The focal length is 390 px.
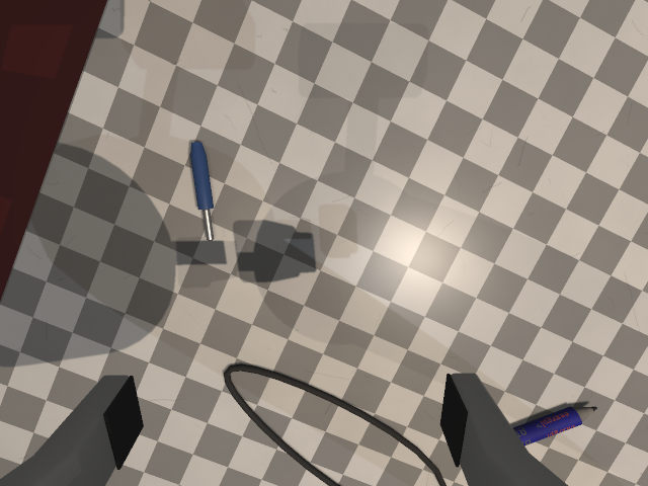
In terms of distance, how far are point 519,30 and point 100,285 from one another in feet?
0.92

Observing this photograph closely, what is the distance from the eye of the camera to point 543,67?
0.715 ft

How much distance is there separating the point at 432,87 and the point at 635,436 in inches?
10.51

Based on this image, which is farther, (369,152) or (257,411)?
(257,411)

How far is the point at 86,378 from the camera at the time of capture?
0.23 m

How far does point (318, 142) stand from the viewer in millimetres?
219

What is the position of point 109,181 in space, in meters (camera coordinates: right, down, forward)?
(-0.120, -0.034, 0.217)

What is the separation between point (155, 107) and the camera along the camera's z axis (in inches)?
8.34

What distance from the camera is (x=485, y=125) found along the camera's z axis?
0.727 ft

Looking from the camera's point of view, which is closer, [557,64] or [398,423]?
[557,64]

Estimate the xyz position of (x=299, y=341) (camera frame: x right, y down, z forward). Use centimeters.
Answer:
(-1.5, 6.1, 23.8)

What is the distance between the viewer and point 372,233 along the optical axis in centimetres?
22.9

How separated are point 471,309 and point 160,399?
20.1 centimetres

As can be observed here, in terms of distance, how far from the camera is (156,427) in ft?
0.80

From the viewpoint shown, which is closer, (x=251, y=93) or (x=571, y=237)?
(x=251, y=93)

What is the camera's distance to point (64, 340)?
23.0 centimetres

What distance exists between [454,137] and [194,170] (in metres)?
0.15
